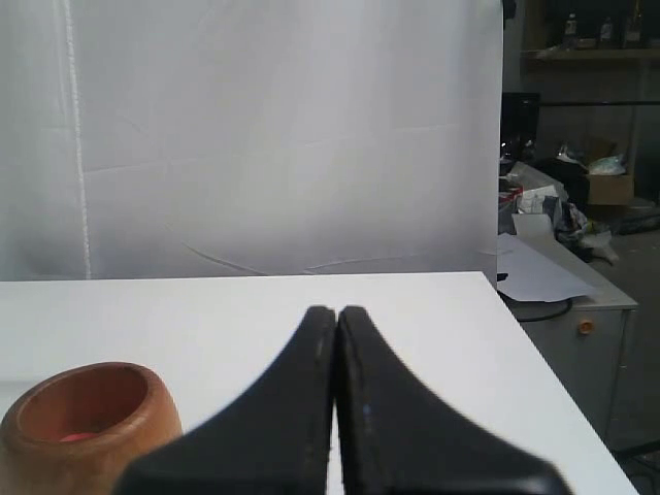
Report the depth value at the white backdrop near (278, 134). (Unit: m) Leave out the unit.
0.79
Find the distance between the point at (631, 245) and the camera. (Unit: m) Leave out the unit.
3.00
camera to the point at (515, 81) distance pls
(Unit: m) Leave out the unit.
3.44
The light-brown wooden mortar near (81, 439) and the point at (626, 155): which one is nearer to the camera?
light-brown wooden mortar near (81, 439)
